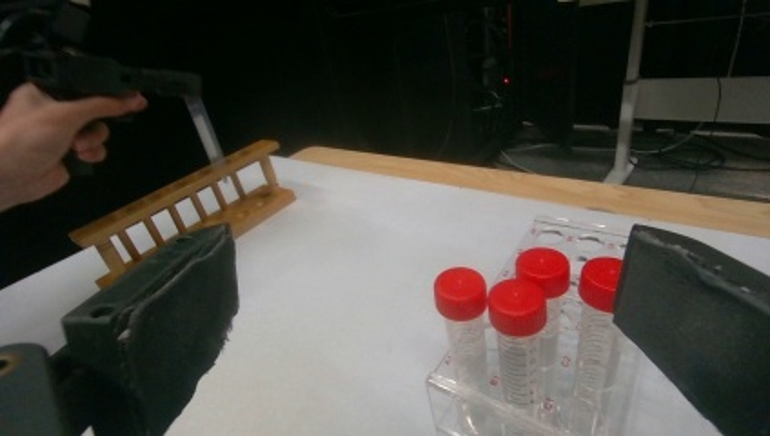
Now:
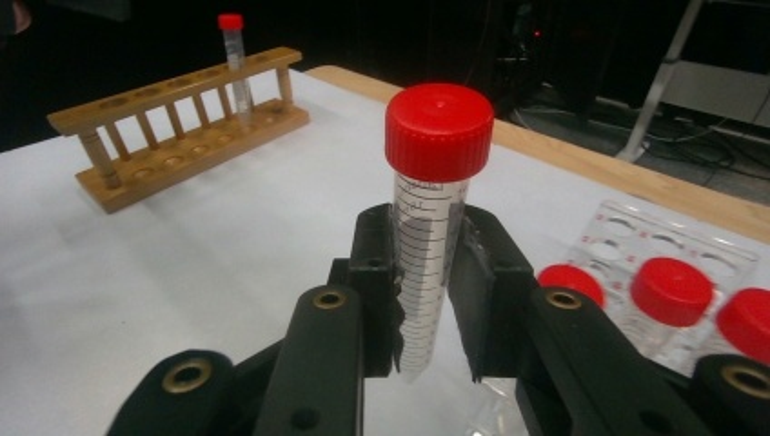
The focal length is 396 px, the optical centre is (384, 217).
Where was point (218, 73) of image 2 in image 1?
[209, 172]
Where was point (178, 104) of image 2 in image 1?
[179, 205]
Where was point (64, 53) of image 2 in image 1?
[82, 180]
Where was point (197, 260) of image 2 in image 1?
hidden
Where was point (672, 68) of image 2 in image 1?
[636, 87]
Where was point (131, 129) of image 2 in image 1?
[140, 233]
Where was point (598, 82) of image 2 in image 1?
[571, 112]
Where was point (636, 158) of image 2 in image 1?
[627, 175]
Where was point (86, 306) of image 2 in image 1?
hidden
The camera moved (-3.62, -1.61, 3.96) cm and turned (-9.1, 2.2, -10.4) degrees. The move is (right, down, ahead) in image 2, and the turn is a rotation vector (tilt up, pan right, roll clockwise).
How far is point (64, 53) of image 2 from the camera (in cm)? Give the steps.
Match in image 1: (82, 180)
Lens distortion: small
Corrected for the turn = (82, 180) rotated by (9.1, -2.2, 10.4) degrees = (63, 53)
Disparity in x = 63 − 64 = -1 px, too small to triangulate
Depth by eye ≈ 88.6 cm
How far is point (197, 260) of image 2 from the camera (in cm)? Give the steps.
Match in image 1: hidden, so can't triangulate
Depth by eye ≈ 30.7 cm
